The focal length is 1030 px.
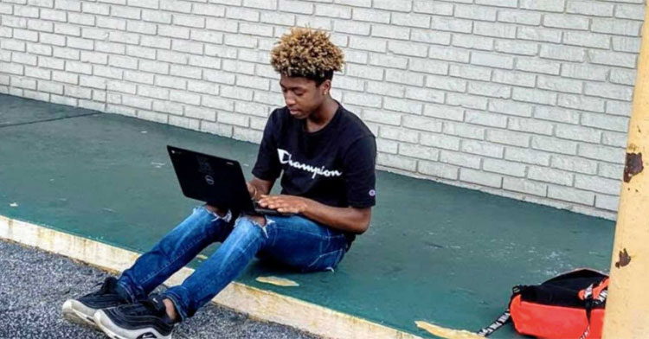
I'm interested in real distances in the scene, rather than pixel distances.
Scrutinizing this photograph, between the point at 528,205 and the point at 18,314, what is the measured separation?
3398 millimetres

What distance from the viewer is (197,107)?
26.6 feet

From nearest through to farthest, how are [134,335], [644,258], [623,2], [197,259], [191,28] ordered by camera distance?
[644,258] → [134,335] → [197,259] → [623,2] → [191,28]

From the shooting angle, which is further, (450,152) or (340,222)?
(450,152)

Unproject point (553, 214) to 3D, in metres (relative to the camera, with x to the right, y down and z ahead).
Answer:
(1.43, 0.28, 6.46)

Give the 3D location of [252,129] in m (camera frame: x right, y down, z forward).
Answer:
(-0.55, -0.30, 7.82)

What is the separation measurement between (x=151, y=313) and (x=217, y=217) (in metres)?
0.57

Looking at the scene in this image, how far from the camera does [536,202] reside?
21.9 feet

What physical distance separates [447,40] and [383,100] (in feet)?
2.10

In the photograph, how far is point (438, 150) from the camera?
23.0 feet

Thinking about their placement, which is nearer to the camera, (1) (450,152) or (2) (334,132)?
(2) (334,132)

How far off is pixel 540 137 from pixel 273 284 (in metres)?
2.67

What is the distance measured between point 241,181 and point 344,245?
0.75 metres

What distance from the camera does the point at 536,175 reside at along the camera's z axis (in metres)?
6.66

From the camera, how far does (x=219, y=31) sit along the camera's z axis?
7.92m

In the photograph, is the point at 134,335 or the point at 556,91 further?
the point at 556,91

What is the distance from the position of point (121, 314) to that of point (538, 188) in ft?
11.2

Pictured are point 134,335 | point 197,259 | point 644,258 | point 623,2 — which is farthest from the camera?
point 623,2

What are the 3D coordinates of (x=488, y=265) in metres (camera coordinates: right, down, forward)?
(0.83, 0.48, 5.21)

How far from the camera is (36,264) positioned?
5188 mm

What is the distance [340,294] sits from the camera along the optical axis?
457 cm

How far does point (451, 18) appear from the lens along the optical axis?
686 centimetres

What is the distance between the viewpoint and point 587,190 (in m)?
6.48
